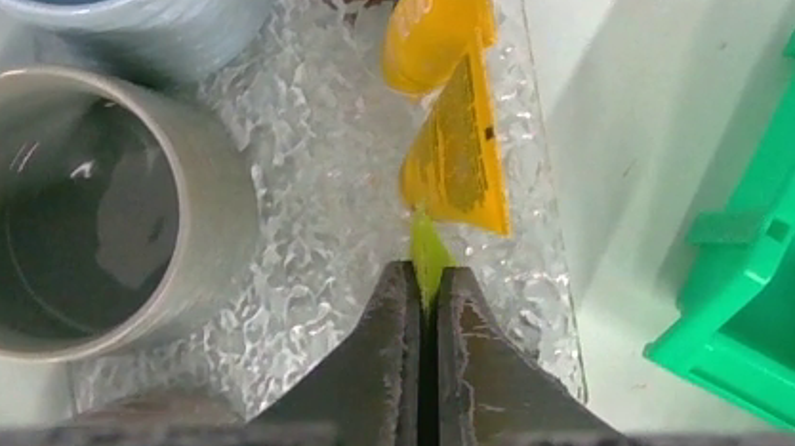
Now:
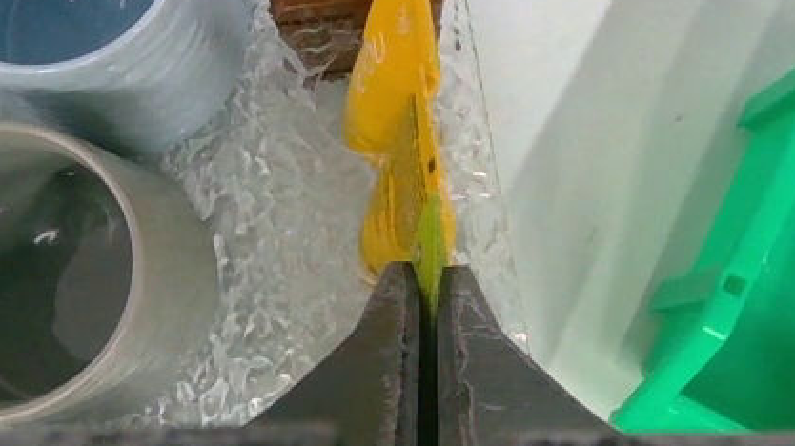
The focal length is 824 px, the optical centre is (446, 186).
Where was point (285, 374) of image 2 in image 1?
[325, 303]
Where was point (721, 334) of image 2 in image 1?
[762, 278]
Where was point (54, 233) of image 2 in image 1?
[91, 164]
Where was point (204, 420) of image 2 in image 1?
[248, 347]
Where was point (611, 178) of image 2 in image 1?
[651, 108]
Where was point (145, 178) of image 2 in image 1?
[183, 113]
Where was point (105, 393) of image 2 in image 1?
[156, 330]
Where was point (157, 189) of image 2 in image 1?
[195, 124]
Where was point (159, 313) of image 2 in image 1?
[205, 254]
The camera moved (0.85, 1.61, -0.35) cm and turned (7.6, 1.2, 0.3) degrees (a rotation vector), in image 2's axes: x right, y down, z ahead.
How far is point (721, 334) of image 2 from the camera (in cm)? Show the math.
Match in image 1: (762, 278)
Lens distortion: small
Without the rotation = (762, 278) rotated by (-7.6, -1.2, -0.3) degrees = (750, 388)
Shift in y = 388 - 334 = 54 px
Pixels from centre = 388 - 186 = 202 px
Depth = (focal length × move down - pixels from centre × move ahead) / shift = (824 × 1.61 - 202 × (-0.35)) / 54 = (1326.64 - (-70.7)) / 54 = 1397.34 / 54 = 25.9 cm
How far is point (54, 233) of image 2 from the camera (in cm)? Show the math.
Match in image 1: (91, 164)
Lens distortion: small
Without the rotation = (91, 164) rotated by (-7.6, -1.2, -0.3) degrees = (68, 276)
Shift in y = 276 - 233 = 43 px
Pixels from centre = 276 - 186 = 90 px
Depth = (focal length × move down - pixels from centre × move ahead) / shift = (824 × 1.61 - 90 × (-0.35)) / 43 = (1326.64 - (-31.5)) / 43 = 1358.14 / 43 = 31.6 cm
